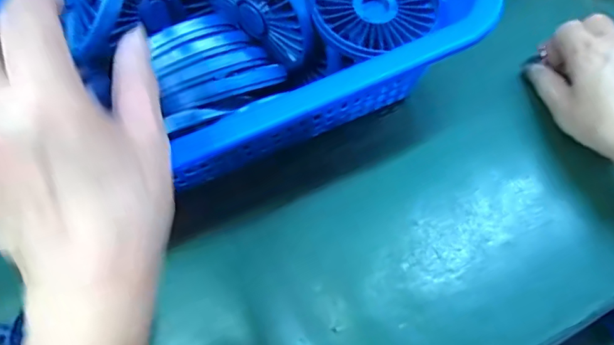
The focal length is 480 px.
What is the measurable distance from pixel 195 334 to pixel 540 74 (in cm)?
33.1

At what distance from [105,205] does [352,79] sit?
0.630 ft

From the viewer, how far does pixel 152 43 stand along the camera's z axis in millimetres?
324

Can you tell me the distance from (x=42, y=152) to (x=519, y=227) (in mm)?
307

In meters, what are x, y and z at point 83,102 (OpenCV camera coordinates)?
(-0.085, -0.026, 0.197)

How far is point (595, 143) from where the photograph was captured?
12.81 inches

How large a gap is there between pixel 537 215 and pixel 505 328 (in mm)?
89

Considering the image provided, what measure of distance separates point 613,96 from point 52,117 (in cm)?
31.9

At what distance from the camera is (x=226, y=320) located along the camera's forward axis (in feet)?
1.165

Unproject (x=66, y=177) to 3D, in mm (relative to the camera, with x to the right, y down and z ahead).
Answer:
(-89, 3, 190)

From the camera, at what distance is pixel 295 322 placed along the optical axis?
0.347 meters

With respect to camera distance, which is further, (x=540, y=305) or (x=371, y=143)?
(x=371, y=143)

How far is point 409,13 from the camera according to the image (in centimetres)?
32.9

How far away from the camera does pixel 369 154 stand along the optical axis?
0.396 metres

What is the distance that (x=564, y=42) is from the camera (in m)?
0.340

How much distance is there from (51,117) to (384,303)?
0.246m

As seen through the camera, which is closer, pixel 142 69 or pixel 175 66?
pixel 142 69

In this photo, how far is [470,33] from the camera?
292 mm

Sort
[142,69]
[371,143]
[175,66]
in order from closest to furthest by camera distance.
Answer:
[142,69]
[175,66]
[371,143]

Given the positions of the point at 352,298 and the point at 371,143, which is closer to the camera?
the point at 352,298

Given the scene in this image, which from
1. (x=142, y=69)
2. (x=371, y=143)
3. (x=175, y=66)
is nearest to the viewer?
(x=142, y=69)

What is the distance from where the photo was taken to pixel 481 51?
0.432 m

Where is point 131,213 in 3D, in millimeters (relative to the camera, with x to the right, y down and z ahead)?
(-69, 17, 196)
